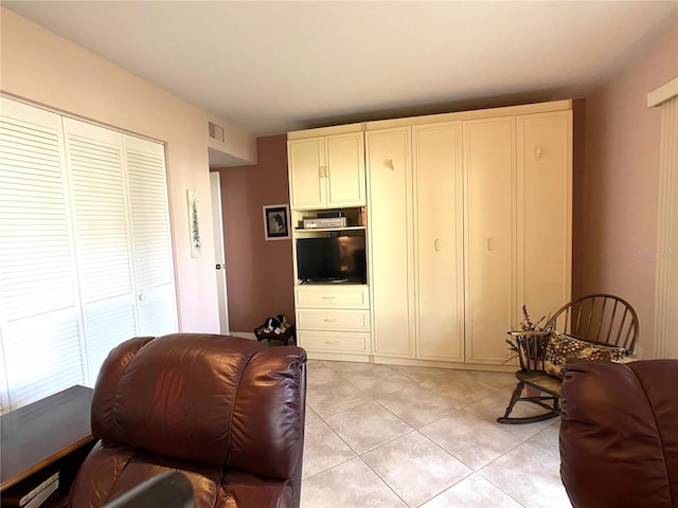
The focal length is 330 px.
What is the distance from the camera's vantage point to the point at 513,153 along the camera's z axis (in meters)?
2.88

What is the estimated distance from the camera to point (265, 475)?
3.14 feet

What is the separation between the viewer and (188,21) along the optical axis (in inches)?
69.9

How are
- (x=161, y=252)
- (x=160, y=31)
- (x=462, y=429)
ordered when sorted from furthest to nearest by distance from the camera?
(x=161, y=252) → (x=462, y=429) → (x=160, y=31)

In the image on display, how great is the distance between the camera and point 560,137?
2793 millimetres

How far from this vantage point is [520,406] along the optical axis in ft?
8.04

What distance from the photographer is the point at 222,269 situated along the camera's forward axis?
14.0 feet

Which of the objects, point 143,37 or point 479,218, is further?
point 479,218

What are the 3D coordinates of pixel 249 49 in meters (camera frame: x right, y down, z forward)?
(-0.56, -1.29, 2.06)

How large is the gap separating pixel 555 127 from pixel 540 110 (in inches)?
7.6

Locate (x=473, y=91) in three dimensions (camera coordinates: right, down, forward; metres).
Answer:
(1.16, -1.40, 2.83)

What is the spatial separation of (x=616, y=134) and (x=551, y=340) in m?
1.84

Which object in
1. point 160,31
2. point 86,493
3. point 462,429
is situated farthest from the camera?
point 462,429

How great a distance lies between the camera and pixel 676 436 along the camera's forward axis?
33.5 inches

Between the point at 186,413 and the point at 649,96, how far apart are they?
3087 mm

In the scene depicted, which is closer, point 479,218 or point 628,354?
point 628,354

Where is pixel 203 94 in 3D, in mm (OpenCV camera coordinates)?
(-1116, -1317, 2707)

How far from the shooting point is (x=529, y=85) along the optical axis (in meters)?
2.75

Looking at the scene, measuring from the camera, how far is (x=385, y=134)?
10.3 ft

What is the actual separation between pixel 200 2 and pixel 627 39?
2.58 m

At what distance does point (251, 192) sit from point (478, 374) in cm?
326

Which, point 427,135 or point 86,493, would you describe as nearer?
point 86,493

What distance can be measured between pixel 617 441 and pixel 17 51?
9.63ft
